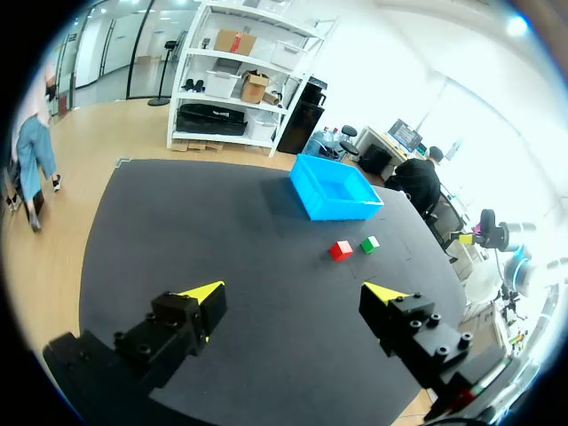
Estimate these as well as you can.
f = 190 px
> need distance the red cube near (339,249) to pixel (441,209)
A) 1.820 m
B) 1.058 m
A) 1.820 m
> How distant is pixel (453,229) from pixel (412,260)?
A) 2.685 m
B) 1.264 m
B) 1.264 m
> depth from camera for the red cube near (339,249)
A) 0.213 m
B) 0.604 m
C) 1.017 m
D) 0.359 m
D) 0.359 m
